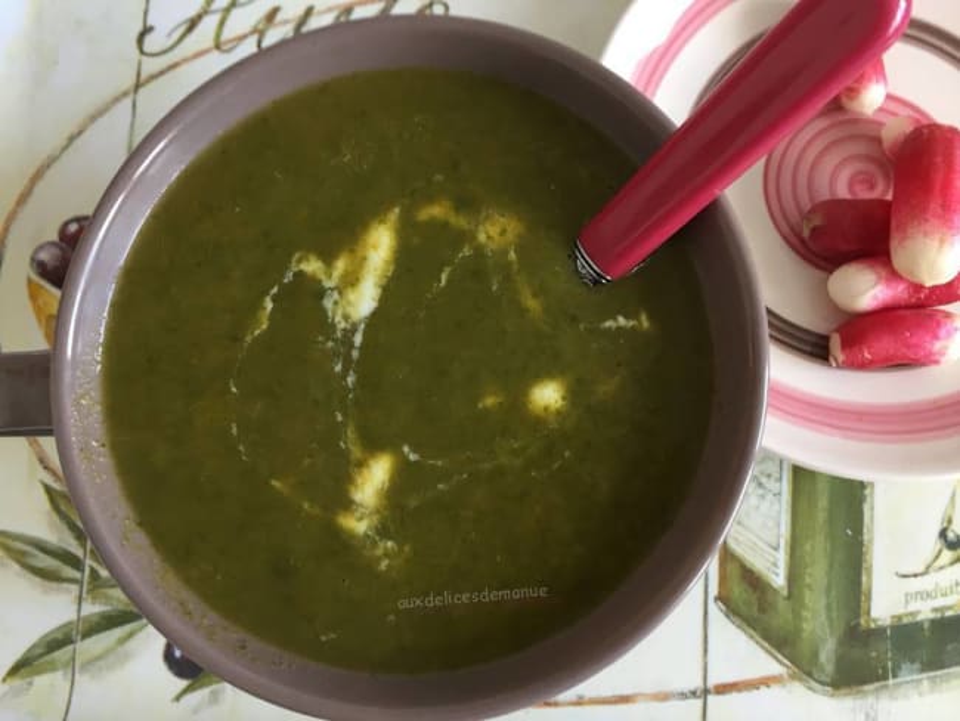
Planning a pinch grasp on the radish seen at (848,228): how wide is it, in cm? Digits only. 1.5
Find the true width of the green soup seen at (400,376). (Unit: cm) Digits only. 13.6
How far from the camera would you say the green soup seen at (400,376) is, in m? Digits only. 0.345
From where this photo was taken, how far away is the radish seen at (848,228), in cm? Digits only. 39.0
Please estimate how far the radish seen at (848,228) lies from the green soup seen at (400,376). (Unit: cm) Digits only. 12.6
